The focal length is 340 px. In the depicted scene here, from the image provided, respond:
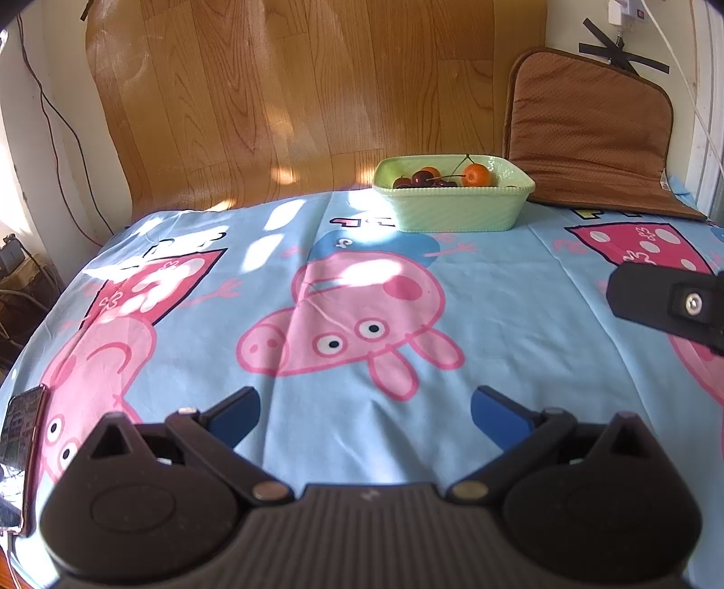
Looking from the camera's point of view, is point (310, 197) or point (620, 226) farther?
point (310, 197)

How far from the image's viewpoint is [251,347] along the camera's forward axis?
23.9cm

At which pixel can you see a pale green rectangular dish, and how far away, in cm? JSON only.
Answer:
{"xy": [457, 206], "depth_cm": 31.6}

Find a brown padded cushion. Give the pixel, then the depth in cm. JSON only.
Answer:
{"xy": [593, 132], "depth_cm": 42.0}

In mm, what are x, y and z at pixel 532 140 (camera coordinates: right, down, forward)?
(262, -275, 449)

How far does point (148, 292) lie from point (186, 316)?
0.324 ft

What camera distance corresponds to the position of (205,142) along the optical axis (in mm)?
477

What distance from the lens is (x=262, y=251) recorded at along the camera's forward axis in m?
0.357

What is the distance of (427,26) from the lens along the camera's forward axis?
34.3cm

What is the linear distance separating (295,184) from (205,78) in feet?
0.818

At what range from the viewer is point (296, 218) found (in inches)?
16.40

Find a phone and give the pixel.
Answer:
(21, 458)

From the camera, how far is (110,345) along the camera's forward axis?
0.851 feet

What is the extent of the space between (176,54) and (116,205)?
33.5 centimetres

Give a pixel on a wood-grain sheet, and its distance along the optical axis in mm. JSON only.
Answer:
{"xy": [294, 91], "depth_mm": 424}

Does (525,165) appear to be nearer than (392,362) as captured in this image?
No

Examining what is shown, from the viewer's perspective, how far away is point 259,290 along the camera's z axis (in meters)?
0.298

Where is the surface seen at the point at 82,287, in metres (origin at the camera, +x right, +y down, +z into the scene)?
(-0.424, -0.034, 0.361)

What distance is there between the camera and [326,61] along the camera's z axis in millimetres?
391

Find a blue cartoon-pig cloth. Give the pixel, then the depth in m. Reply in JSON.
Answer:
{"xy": [362, 317], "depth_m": 0.253}

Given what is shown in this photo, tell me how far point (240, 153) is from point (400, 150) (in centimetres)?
26.8

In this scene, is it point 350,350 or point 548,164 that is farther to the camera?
point 548,164
